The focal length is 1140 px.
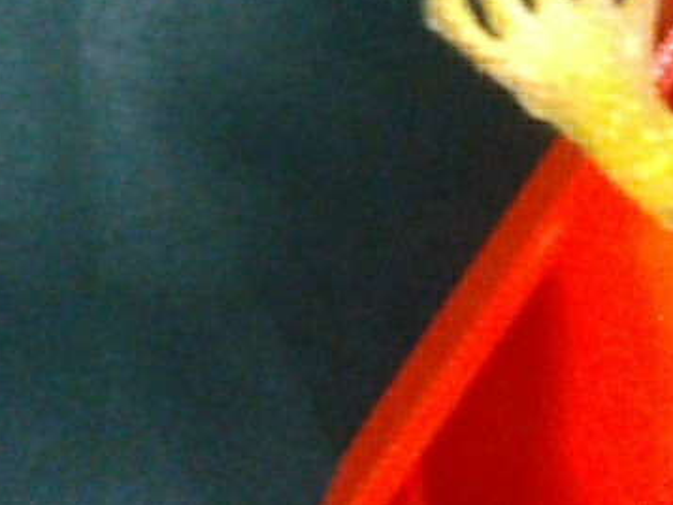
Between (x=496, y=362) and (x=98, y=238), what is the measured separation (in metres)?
0.072

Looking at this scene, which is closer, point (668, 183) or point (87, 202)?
point (668, 183)

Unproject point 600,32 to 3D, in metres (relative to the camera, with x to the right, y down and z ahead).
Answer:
(0.026, -0.022, 0.113)

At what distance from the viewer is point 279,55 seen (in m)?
0.199

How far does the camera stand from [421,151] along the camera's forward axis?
197 mm

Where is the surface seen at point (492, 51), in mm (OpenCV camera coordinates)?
(16, -20, 114)

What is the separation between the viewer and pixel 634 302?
191mm

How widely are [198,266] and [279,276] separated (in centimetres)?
1.4

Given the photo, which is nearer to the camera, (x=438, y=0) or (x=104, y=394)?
(x=438, y=0)

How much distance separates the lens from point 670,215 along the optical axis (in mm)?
102

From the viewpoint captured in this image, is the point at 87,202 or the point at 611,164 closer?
the point at 611,164

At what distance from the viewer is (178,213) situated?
0.201 metres

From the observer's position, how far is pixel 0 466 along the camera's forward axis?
205 millimetres

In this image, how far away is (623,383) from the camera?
19.2 centimetres

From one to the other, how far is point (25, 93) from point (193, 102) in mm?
29

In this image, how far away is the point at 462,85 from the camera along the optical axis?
0.196 meters

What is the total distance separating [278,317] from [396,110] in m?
0.041

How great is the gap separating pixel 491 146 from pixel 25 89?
0.081 metres

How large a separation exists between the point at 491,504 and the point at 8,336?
8.8 centimetres

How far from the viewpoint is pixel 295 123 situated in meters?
0.199

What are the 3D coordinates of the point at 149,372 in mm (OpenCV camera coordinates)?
(-32, 21, 202)
